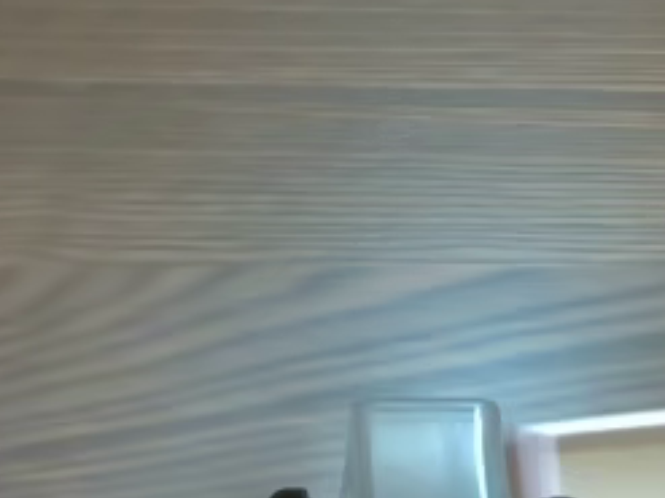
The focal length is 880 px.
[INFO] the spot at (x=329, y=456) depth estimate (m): 0.37
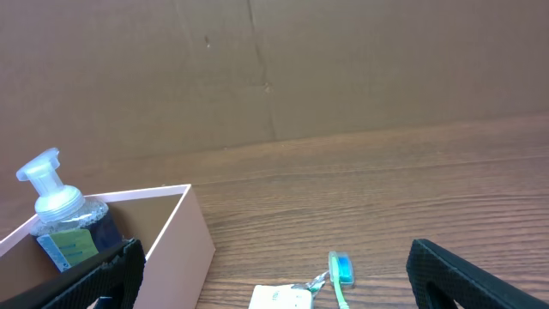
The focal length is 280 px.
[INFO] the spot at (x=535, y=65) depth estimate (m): 0.51
